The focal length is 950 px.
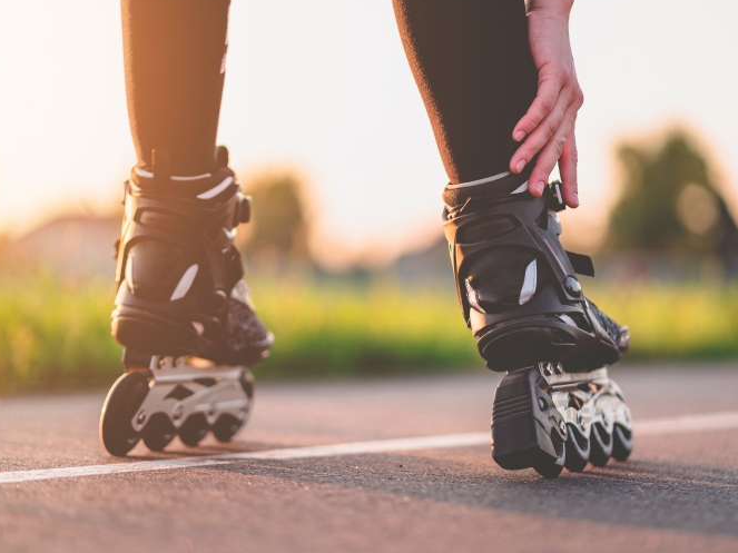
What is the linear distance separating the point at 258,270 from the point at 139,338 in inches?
275

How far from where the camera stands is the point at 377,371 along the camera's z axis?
24.4 ft

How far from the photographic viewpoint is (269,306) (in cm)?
769

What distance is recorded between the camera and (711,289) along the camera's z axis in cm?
1272

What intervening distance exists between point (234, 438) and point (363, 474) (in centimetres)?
83

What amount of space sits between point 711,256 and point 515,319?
2421 inches

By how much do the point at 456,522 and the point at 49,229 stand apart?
71254 mm

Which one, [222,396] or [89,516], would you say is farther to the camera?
[222,396]

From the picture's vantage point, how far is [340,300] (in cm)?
840

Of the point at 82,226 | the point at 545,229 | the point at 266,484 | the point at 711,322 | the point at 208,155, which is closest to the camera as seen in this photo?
the point at 266,484

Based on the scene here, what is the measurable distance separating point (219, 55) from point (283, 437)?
3.23ft

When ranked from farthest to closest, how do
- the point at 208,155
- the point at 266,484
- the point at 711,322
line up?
1. the point at 711,322
2. the point at 208,155
3. the point at 266,484

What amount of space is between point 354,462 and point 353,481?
0.31m

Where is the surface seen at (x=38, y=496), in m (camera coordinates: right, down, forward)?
(-0.46, 0.31, 1.33)

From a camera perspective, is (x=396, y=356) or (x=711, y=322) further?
(x=711, y=322)

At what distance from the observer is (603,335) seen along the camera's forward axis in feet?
6.05

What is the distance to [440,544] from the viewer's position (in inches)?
42.7

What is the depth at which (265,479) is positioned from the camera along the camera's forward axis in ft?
5.04

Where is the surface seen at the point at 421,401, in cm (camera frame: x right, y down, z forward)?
(24, 56, 427)

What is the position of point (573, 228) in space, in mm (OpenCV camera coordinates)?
(11680, -2729, 53533)

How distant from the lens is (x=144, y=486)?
1431mm

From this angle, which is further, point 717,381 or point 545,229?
point 717,381

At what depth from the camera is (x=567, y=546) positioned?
1078 mm
